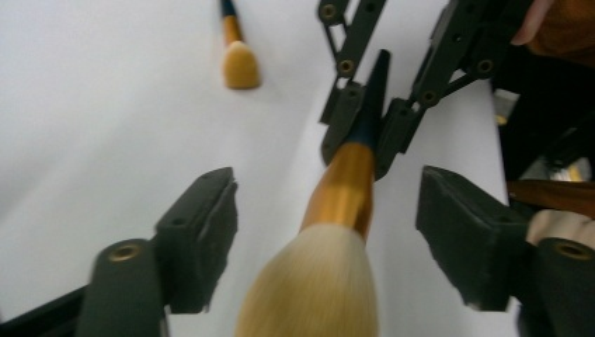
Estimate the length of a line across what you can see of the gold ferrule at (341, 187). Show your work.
Actual size ≈ 2.0 cm
Endpoints: (319, 184), (371, 193)
Apparent size = sqrt((371 - 319)^2 + (193 - 184)^2) = 53 px
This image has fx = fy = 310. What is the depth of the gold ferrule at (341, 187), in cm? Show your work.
Depth = focal length * actual size / apparent size = 310 * 2.0 / 53 = 11.7 cm
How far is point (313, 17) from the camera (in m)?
0.328
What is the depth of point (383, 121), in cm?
14.4
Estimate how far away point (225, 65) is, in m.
0.231
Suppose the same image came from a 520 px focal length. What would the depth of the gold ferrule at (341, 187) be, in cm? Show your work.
Depth = focal length * actual size / apparent size = 520 * 2.0 / 53 = 19.6 cm
